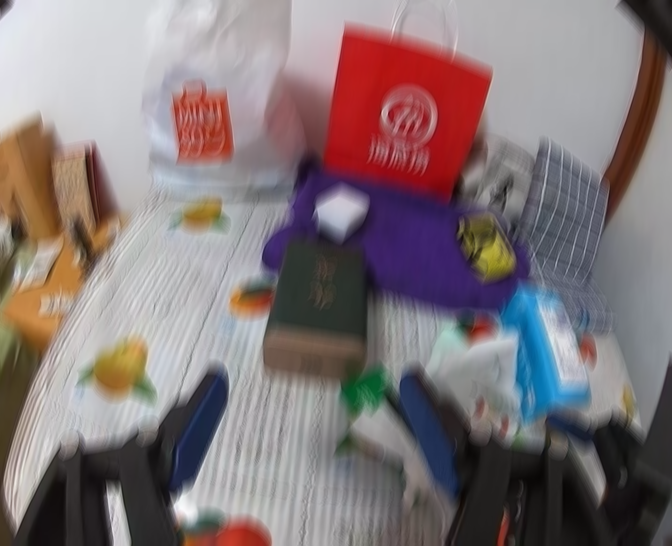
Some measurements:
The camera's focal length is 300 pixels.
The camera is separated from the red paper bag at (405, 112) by 15 inches.
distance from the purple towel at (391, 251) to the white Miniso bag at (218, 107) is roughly 11 inches
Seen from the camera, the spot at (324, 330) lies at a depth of 9 inches.
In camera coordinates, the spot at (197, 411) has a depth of 3 inches.
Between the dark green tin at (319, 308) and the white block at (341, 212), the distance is 7 inches.
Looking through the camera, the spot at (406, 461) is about 8 inches away.
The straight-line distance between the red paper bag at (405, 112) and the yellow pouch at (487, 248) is 9 inches.
